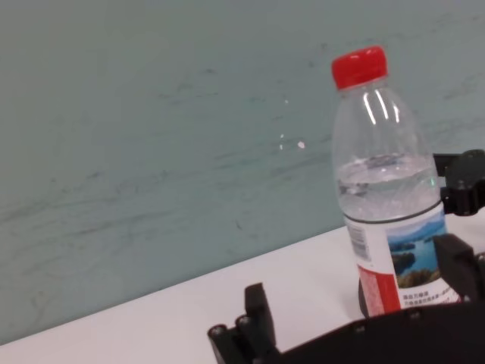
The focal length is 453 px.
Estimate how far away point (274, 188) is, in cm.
58.3
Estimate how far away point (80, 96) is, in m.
0.511
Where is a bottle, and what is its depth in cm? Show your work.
Position in the image: (390, 189)
Endpoints: (336, 189), (435, 169)
Size in pixels = sqrt((435 - 336)**2 + (189 - 169)**2) = 101 px
Physical size ~ 6.2 cm
Distance from the camera = focal length * physical size / size in pixels = 453 * 6.2 / 101 = 27.8 cm
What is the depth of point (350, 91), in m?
0.285
